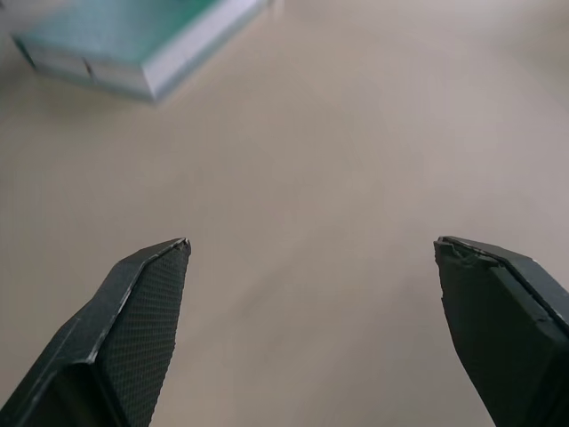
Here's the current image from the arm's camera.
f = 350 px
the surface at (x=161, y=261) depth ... 8.3 centimeters
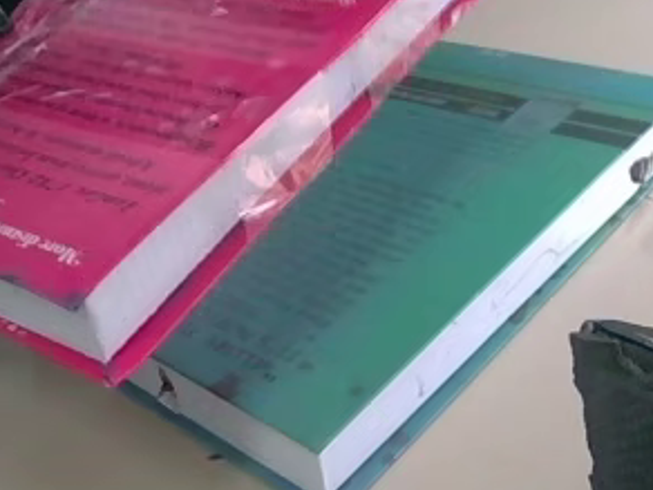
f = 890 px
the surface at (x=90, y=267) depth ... 22.2 centimeters
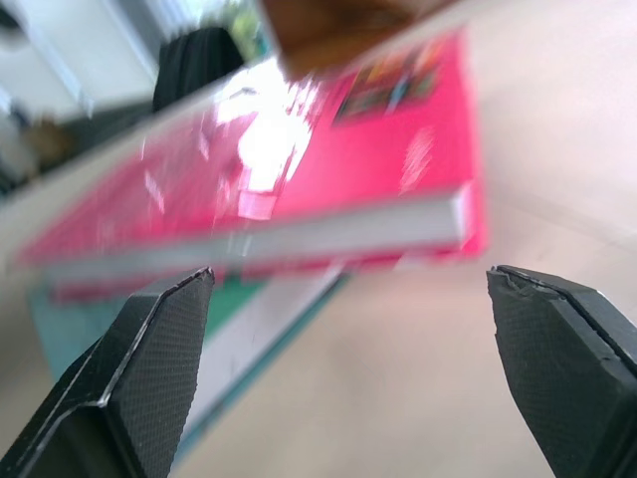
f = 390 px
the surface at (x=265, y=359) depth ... 18.3 centimeters
